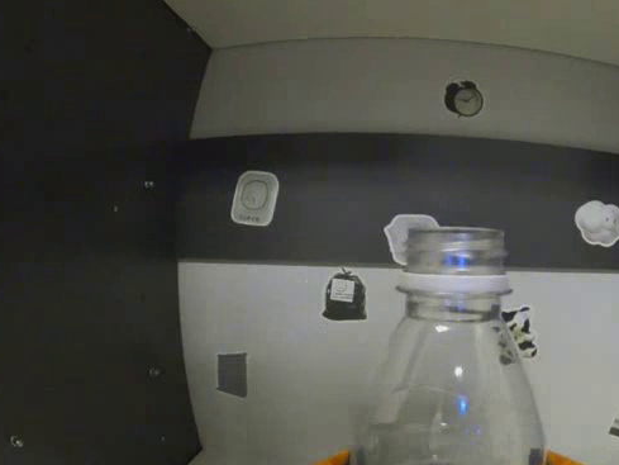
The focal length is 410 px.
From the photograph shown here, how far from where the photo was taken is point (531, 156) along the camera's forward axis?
28.6 cm

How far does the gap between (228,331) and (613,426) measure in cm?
36.2

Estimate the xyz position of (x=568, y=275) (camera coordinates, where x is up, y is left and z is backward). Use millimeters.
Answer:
(-36, -203, -270)

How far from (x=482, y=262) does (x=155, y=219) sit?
27.6cm

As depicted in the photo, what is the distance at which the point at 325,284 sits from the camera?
12.28 inches

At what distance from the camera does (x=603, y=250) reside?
265 mm

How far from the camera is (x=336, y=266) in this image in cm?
31.1

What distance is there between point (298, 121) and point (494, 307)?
273mm

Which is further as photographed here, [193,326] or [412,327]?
[193,326]

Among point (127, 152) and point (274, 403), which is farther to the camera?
point (274, 403)

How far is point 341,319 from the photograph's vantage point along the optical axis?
1.009 feet

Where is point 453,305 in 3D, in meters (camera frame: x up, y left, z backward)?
(-0.022, -0.037, -0.098)

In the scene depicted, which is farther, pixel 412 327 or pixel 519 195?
pixel 519 195

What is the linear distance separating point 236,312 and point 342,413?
12.9cm

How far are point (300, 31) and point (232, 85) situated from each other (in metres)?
0.080

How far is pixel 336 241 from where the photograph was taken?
31.2 cm

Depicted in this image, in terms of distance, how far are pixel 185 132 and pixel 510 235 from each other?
0.294m

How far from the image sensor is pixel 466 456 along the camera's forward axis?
8.5 centimetres

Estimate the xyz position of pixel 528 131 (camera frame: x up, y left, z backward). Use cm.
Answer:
(10.1, -17.2, -28.9)

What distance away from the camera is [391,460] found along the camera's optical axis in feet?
0.308

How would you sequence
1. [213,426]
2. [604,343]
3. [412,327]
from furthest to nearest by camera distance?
[213,426] > [604,343] > [412,327]

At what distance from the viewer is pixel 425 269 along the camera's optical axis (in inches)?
4.03

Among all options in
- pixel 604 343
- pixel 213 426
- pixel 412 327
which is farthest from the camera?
pixel 213 426
